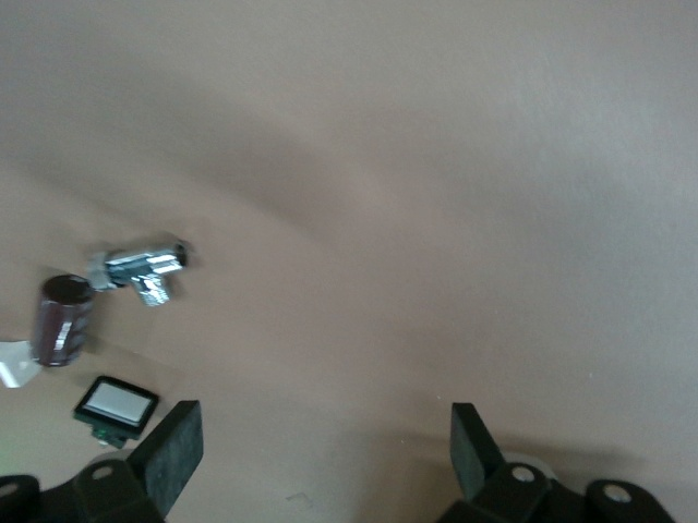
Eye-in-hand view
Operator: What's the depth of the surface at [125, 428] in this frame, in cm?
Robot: 31.0 cm
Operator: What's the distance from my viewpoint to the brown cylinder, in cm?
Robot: 26.9 cm
